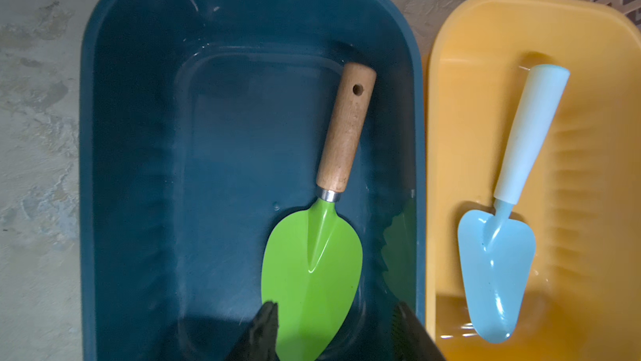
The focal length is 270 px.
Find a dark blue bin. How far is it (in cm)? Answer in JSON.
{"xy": [220, 44], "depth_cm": 17.8}
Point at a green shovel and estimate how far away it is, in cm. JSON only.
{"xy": [312, 256], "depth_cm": 19.0}
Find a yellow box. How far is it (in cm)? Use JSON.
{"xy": [572, 358], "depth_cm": 19.4}
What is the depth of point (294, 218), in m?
0.188
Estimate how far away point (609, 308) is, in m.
0.188
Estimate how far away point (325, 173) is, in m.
0.176
